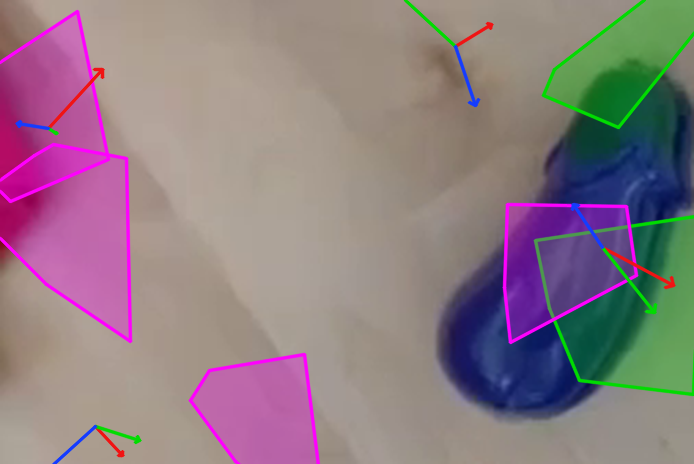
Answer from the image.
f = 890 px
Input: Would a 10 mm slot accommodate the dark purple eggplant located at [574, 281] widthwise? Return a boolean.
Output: false
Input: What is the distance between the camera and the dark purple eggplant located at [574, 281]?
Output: 165 mm
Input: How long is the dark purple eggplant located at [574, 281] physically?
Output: 71 mm
